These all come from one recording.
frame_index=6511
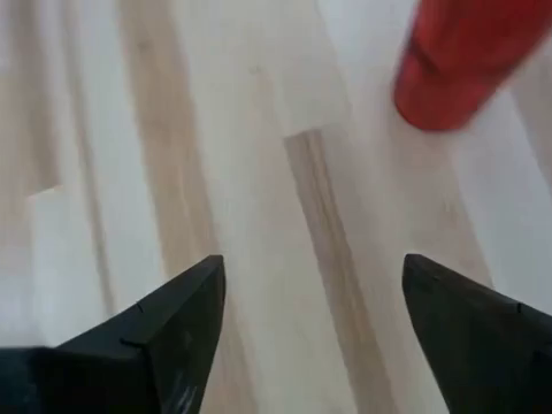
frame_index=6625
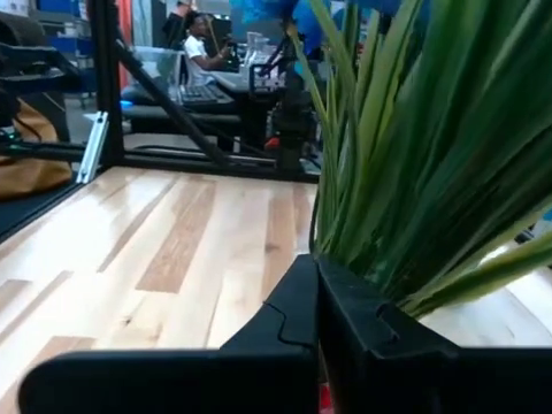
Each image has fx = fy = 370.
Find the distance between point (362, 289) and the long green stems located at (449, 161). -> about 4.4 cm
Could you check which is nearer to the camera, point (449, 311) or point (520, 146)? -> point (520, 146)
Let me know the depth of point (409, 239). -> about 10.6 cm
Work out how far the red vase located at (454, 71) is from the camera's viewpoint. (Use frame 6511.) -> about 15.6 cm
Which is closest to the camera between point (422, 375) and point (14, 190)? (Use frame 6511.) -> point (422, 375)
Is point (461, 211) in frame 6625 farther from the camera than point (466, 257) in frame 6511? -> no
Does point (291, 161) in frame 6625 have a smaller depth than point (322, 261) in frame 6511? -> no
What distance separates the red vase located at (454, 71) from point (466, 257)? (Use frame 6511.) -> about 9.7 cm
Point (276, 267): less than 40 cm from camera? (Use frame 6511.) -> yes
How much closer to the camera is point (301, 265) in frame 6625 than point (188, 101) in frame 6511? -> 14.4 cm
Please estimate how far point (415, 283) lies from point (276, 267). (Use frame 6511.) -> about 12.3 cm
